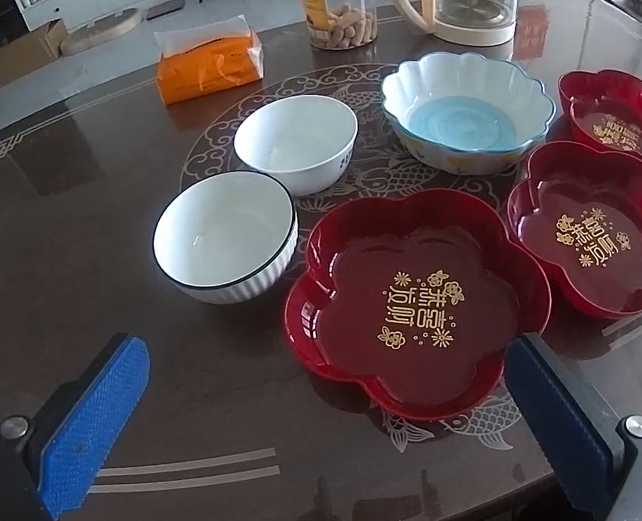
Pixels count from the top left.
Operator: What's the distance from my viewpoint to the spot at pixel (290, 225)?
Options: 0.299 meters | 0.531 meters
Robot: 0.299 meters
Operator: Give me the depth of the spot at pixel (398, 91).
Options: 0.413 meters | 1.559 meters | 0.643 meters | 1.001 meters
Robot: 0.413 meters
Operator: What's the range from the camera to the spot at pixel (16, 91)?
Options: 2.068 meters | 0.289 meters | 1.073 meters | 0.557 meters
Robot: 2.068 meters
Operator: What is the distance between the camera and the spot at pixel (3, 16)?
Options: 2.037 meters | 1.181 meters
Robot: 2.037 meters
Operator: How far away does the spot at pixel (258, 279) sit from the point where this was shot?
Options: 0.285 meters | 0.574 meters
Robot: 0.285 meters
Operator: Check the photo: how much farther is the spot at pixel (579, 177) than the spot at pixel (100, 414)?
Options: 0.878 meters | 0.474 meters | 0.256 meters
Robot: 0.256 meters
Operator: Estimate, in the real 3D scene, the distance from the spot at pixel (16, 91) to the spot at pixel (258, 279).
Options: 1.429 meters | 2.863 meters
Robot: 2.863 meters
